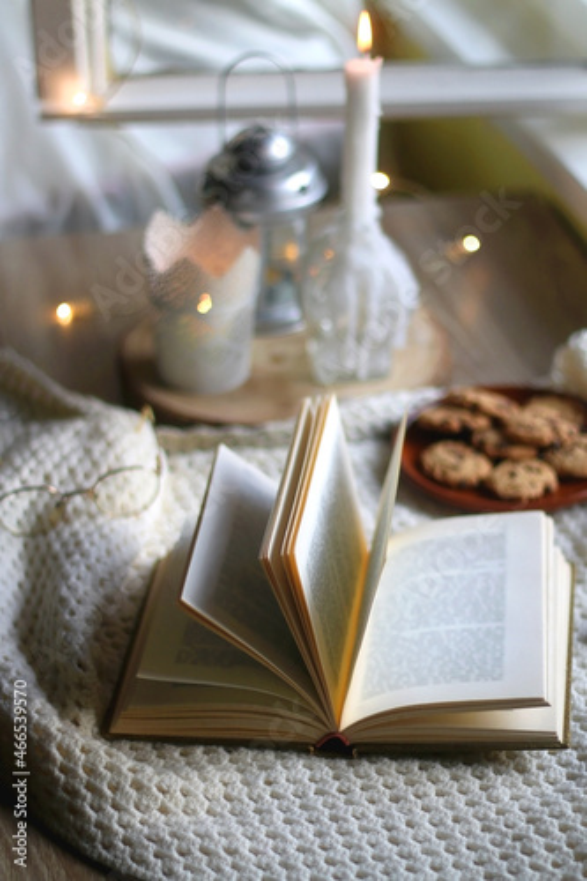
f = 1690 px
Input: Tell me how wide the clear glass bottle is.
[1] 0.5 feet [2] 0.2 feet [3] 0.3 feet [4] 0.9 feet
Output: 3
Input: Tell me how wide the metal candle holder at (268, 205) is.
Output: 0.3 feet.
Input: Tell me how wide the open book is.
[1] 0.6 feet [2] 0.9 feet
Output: 2
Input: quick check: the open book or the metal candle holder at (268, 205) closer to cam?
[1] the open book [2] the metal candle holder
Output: 1
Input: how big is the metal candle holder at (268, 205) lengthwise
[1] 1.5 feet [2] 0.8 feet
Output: 2
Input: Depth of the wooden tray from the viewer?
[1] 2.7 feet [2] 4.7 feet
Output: 2
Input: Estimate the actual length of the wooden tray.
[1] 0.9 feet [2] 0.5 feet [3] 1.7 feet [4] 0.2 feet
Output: 1
